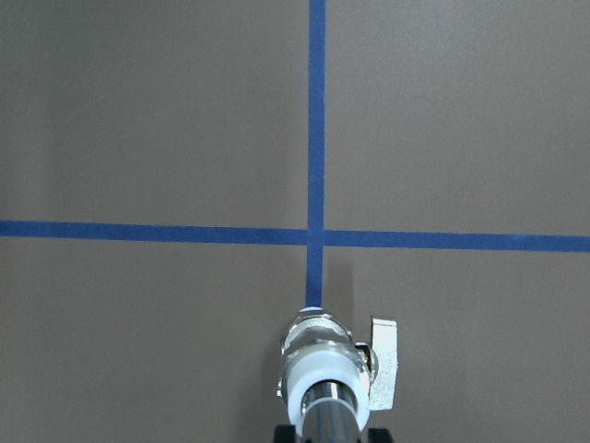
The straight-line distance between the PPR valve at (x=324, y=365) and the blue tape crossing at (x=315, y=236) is 0.10 m.
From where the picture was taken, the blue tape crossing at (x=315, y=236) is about 0.26 m away.
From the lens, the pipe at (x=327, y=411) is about 0.16 m away.
